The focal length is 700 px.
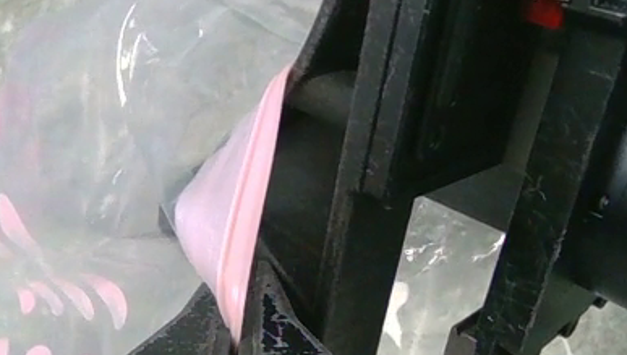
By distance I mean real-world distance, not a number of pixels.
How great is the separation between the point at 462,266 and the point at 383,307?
23.7cm

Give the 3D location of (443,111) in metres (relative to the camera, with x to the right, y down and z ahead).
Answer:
(0.021, -0.011, 0.115)

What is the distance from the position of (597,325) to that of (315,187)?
10.37 inches

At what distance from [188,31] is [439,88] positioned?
0.314 meters

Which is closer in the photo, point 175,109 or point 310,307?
point 310,307

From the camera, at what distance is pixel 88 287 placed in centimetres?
40.4

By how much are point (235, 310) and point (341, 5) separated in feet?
0.172

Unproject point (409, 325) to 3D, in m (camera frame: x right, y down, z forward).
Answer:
(0.050, 0.078, 0.370)

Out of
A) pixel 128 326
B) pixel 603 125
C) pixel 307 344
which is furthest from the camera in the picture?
pixel 128 326

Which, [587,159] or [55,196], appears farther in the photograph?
[55,196]

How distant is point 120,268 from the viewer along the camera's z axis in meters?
0.400

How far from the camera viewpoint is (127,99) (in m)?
0.407

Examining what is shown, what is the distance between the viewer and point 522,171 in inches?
5.55

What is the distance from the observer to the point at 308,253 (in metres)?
0.143

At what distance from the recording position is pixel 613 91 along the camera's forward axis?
11.9 cm

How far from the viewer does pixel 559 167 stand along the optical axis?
12.7 cm

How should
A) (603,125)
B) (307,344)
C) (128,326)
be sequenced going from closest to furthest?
(307,344)
(603,125)
(128,326)

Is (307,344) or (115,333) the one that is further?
(115,333)

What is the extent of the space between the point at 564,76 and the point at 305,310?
6.4cm

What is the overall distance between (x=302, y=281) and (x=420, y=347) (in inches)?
9.65

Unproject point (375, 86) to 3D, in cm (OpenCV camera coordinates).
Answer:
(0.9, -1.4, 11.0)

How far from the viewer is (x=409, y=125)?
111mm

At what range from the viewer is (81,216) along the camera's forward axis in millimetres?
407
